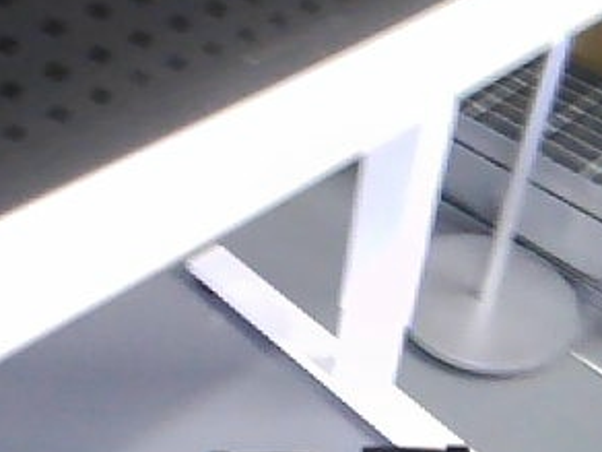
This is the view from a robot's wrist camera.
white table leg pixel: (390, 252)
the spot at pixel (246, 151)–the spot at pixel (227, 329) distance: 42.4 in.
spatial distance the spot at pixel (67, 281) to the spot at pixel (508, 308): 47.6 in.
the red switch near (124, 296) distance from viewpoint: Not in this picture.
